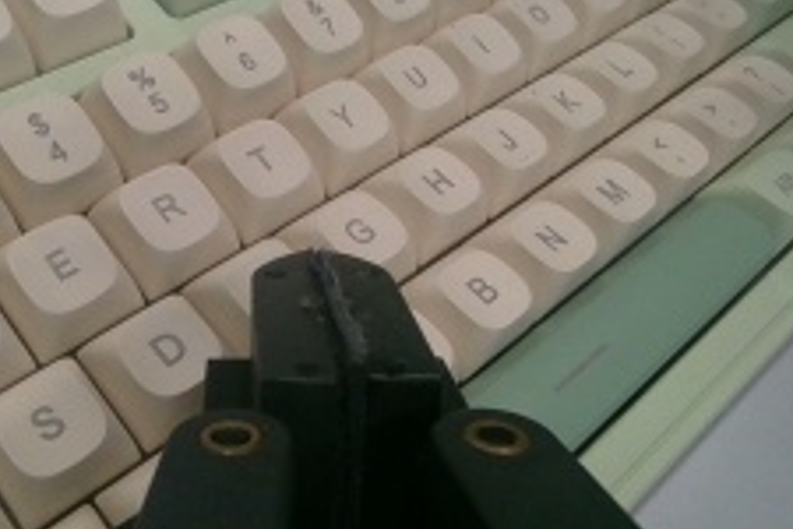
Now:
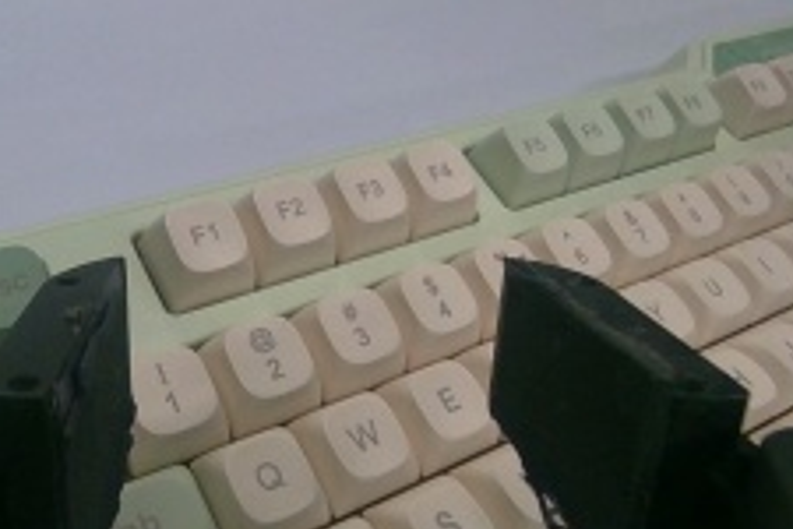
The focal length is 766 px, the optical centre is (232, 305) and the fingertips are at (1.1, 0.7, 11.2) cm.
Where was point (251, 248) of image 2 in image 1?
out of view
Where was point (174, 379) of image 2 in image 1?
out of view
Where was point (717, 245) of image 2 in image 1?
[428, 27]
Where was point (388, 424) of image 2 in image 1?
out of view
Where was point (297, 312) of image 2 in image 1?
out of view
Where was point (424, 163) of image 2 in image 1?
out of view
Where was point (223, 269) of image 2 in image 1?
out of view
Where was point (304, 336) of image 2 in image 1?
out of view
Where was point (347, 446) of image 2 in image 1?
out of view
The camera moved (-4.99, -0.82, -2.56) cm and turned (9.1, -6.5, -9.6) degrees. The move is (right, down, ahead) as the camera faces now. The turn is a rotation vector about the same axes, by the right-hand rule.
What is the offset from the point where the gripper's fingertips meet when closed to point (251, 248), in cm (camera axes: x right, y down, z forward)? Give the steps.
Same point in image 1: out of view, so can't triangulate
Estimated depth: about 14.7 cm
Right of the camera = (x - centre x) * depth / focal length = (251 - 232) * 14.7 / 766 = 0.4 cm
Down from the camera = (y - centre y) * depth / focal length = (248 - 305) * 14.7 / 766 = -1.1 cm
From the fingertips = (right, down, depth) - fingertips = (0.4, -1.1, 14.7) - (1.1, 0.7, 11.2) = (-0.7, -1.8, 3.5) cm
Between the fingers? no
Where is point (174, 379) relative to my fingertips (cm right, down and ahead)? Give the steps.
Same point in image 1: out of view, so can't triangulate
Estimated depth: about 12.4 cm
Right of the camera = (x - centre x) * depth / focal length = (174 - 232) * 12.4 / 766 = -0.9 cm
Down from the camera = (y - centre y) * depth / focal length = (379 - 305) * 12.4 / 766 = 1.2 cm
From the fingertips = (right, down, depth) - fingertips = (-0.9, 1.2, 12.4) - (1.1, 0.7, 11.2) = (-2.0, 0.5, 1.2) cm
Between the fingers? maybe
